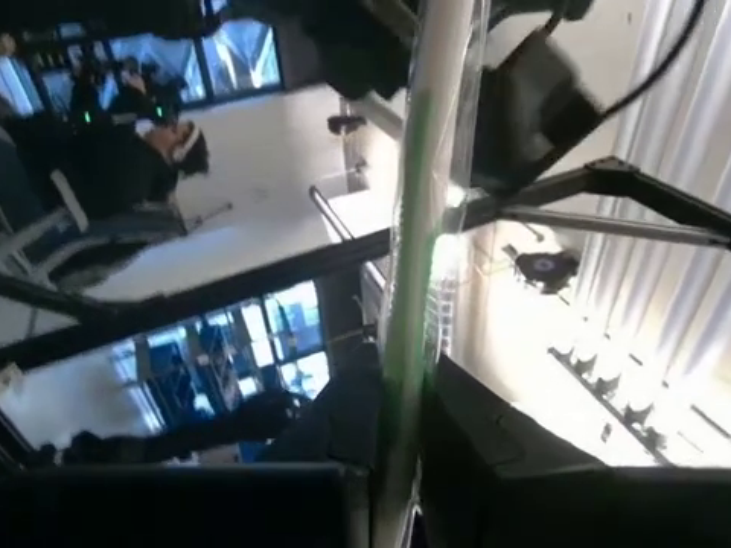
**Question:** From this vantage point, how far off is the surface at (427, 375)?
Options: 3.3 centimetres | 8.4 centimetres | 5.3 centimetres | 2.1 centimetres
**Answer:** 8.4 centimetres

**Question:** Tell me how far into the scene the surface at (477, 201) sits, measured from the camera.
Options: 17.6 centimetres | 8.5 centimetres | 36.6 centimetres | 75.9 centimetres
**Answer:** 75.9 centimetres

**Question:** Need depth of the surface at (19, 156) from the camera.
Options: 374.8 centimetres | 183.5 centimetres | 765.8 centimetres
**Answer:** 183.5 centimetres

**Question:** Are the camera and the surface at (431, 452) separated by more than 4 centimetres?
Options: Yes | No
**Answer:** Yes

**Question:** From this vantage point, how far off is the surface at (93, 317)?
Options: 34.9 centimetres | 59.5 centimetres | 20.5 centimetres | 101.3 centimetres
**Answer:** 59.5 centimetres

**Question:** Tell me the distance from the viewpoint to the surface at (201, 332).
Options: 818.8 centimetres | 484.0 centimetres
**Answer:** 484.0 centimetres

